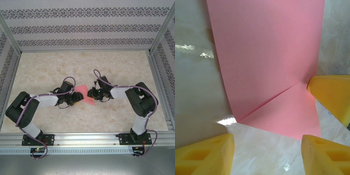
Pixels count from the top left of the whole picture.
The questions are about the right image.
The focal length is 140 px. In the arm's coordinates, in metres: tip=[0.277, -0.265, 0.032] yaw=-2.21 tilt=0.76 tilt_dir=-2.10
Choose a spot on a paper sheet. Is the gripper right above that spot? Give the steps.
Paper sheet: at (269, 54)
Spot straight below the gripper: (251, 128)
Offset right in the image ≈ 0.018 m
Offset up in the image ≈ 0.052 m
Image right, in the arm's axes = (cos(yaw), sin(yaw)) = (cos(-2.21), sin(-2.21)) = (-0.597, -0.803)
Image up, in the arm's axes = (-sin(yaw), cos(yaw)) = (0.803, -0.597)
Move = offset right · image right + offset up · image up = 0.018 · (-0.597, -0.803) + 0.052 · (0.803, -0.597) = (0.031, -0.045) m
New position = tip + move = (0.277, -0.265) + (0.031, -0.045) = (0.308, -0.310) m
Length of the move = √(0.031² + (-0.045)²) = 0.055 m
Lined up (within 0.02 m)? 0.055 ≥ 0.02, so no
